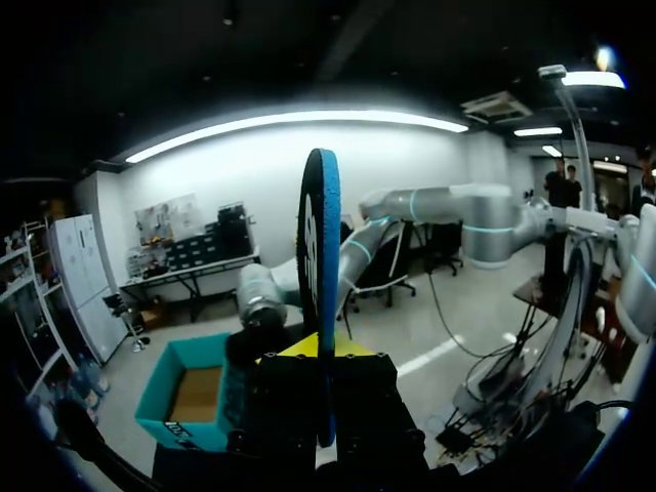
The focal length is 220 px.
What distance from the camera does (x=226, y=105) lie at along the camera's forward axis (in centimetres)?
222.6

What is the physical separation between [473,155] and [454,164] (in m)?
0.71

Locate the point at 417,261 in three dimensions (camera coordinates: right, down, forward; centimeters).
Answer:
(156.5, 18.2, 358.1)

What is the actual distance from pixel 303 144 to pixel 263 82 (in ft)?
3.80

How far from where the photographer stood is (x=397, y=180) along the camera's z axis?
3443 millimetres

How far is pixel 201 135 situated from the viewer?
7.239 feet

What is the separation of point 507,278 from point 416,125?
10.152ft

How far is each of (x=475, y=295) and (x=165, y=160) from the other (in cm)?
476.5

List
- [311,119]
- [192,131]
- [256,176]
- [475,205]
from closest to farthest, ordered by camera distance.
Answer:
[475,205] < [192,131] < [311,119] < [256,176]

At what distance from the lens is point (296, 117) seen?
2463mm

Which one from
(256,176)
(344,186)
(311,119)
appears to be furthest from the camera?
(344,186)

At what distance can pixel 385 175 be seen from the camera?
11.057 feet

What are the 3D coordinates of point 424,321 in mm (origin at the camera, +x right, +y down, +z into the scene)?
(990, 718, 1992)

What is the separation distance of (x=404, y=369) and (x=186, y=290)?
3.26m

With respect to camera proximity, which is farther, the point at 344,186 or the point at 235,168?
the point at 344,186

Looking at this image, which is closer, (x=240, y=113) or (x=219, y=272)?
(x=240, y=113)

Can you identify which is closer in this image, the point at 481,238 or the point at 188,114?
the point at 481,238

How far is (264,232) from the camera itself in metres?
3.06

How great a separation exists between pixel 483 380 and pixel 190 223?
328.7 centimetres

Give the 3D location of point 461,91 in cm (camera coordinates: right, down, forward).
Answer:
(254.1, -305.0, 268.1)

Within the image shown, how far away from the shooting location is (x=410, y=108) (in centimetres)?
283.8

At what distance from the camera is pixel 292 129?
285.5 centimetres

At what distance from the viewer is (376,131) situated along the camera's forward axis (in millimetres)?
3182
